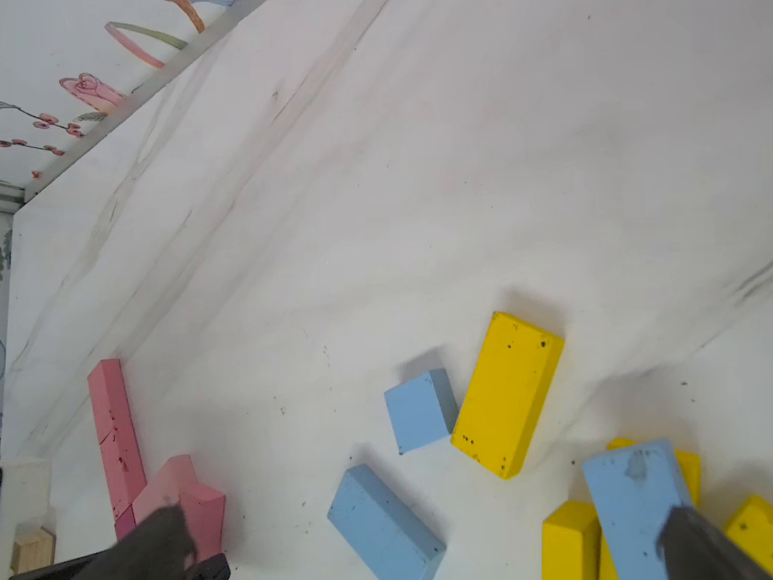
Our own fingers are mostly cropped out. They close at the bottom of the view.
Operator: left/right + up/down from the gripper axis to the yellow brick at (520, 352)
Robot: 4.2cm right / 3.6cm down
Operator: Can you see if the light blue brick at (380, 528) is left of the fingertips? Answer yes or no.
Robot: Yes
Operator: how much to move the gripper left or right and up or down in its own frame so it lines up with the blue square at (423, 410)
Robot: 0.1cm right / 7.3cm down
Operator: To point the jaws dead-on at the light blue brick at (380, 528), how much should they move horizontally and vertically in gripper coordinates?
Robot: 2.0cm left / 12.6cm down
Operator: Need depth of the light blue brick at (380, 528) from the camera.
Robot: Approximately 23.8cm
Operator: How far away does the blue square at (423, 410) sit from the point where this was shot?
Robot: Approximately 23.2cm
